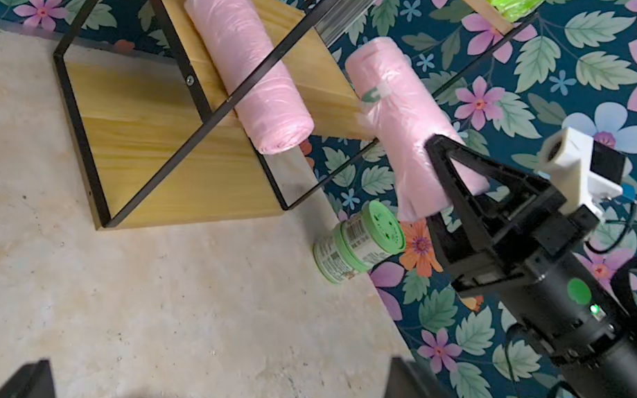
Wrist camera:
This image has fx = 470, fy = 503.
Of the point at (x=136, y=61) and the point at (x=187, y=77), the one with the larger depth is the point at (x=136, y=61).
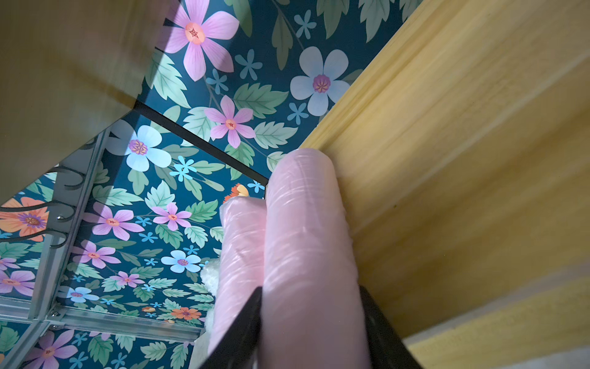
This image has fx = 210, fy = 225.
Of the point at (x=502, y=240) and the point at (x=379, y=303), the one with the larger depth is the point at (x=379, y=303).
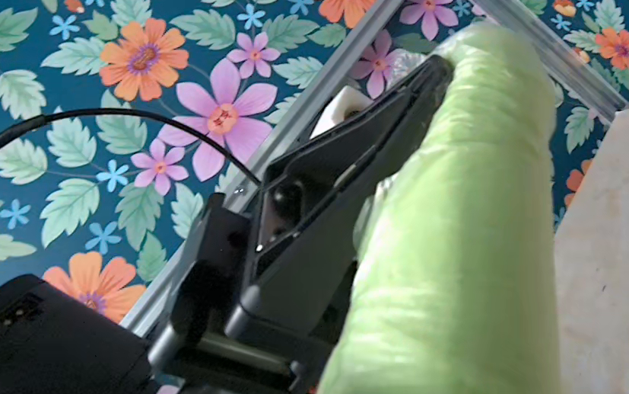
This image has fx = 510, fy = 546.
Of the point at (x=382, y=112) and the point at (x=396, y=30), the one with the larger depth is the point at (x=396, y=30).
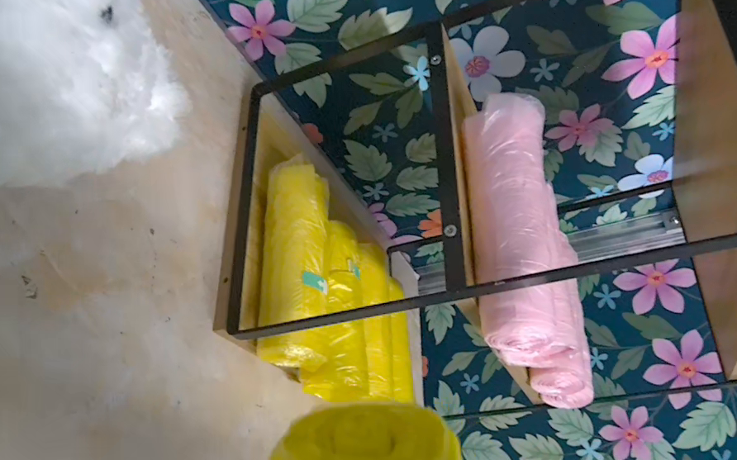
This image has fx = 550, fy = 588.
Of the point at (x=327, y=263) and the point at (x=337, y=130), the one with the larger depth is the point at (x=337, y=130).
